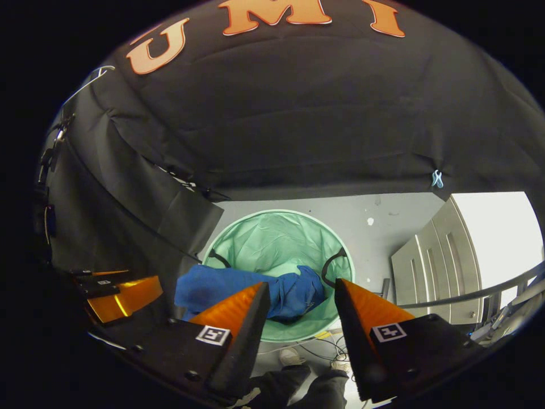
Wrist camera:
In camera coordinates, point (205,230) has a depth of 120.3 cm.
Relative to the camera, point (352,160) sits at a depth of 90.7 cm.
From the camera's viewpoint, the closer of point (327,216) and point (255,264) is point (255,264).
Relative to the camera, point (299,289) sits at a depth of 71.8 cm.
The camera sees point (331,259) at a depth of 47.6 cm.
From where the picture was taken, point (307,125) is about 73.2 cm away.
